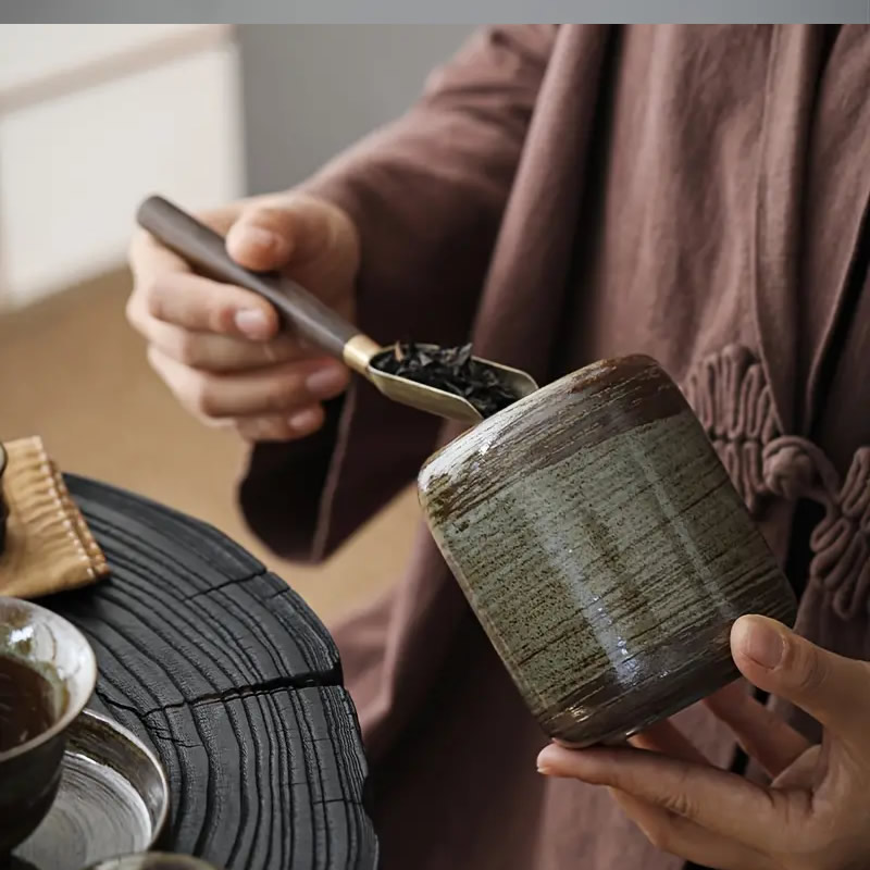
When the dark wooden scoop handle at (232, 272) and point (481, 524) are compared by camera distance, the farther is the dark wooden scoop handle at (232, 272).
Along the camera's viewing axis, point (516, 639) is 56.2cm out.
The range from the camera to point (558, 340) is 78.7cm.
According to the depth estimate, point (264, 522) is 86.4cm from the camera.
